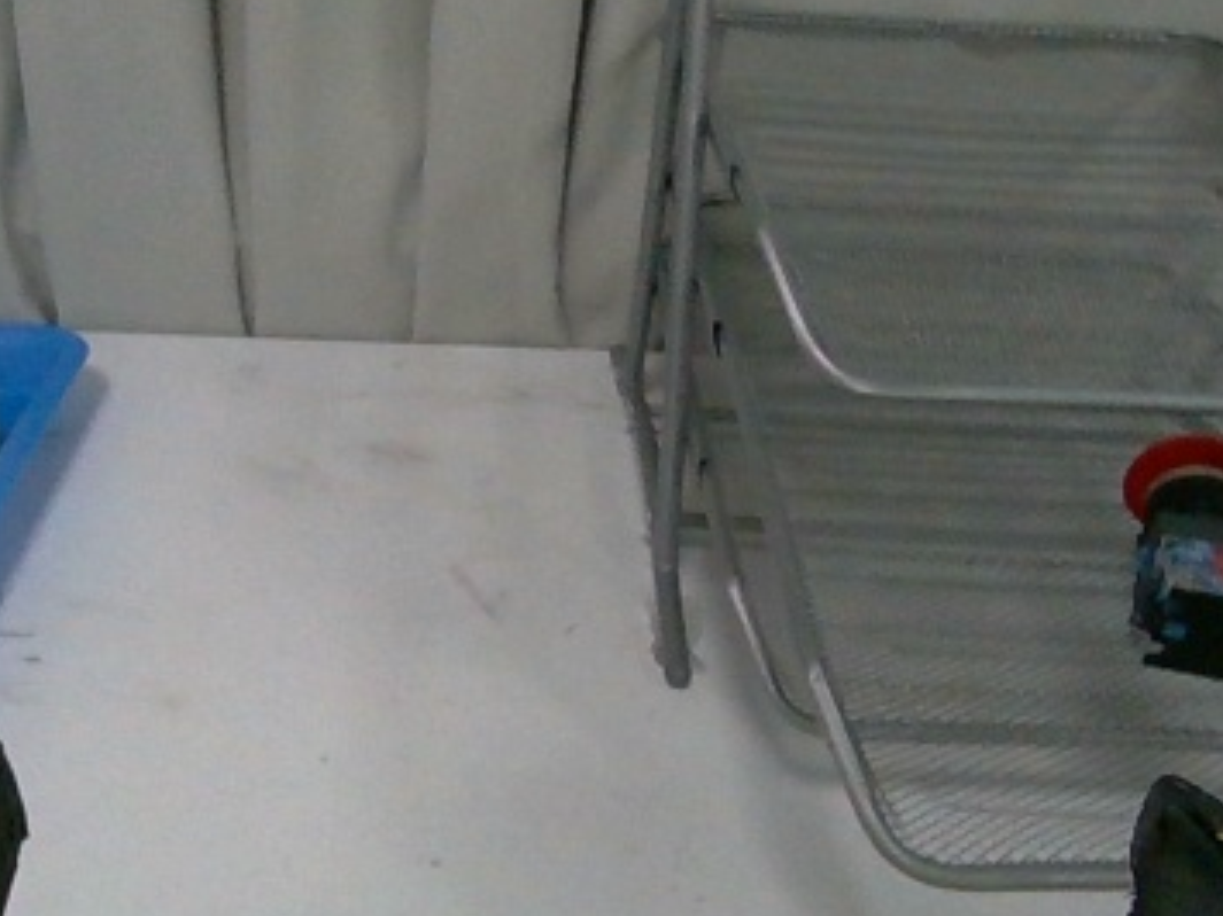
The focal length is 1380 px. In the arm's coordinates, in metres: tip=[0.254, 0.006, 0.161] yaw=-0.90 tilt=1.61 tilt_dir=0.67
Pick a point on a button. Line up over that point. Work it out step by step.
Button: pixel (1207, 566)
Where the gripper would land: below the image
Gap right in the image ≈ 0.209 m
Gap up in the image ≈ 0.240 m
Image right, in the arm's axes = (cos(yaw), sin(yaw)) = (cos(-0.90), sin(-0.90)) = (0.622, -0.783)
Image up, in the arm's axes = (-sin(yaw), cos(yaw)) = (0.783, 0.622)
Move = gap right · image right + gap up · image up = 0.209 · (0.622, -0.783) + 0.240 · (0.783, 0.622) = (0.318, -0.014) m
Target = tip + move = (0.254, 0.006) + (0.318, -0.014) = (0.572, -0.008) m
Length of the move = √(0.318² + (-0.014)²) = 0.318 m
Lined up before moving (within 0.02 m)? 0.318 ≥ 0.02, so no
